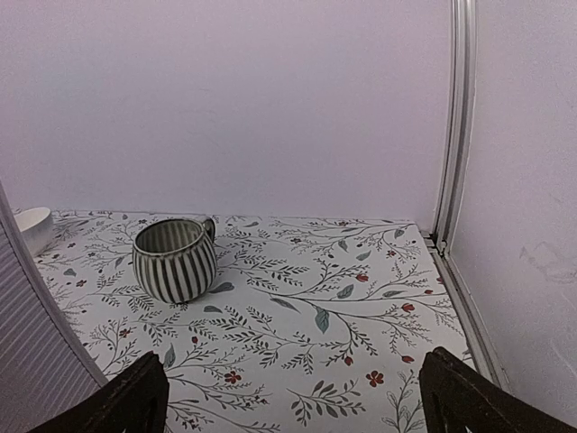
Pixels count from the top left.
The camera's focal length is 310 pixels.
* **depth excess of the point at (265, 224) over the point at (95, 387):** 39.1 cm
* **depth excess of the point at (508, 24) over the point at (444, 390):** 16.9 cm
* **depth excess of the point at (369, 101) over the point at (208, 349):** 15.7 cm
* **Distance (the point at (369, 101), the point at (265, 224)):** 25.8 cm
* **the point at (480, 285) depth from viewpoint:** 35.9 cm
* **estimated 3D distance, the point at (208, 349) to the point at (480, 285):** 35.2 cm
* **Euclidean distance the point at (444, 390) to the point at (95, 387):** 16.0 cm
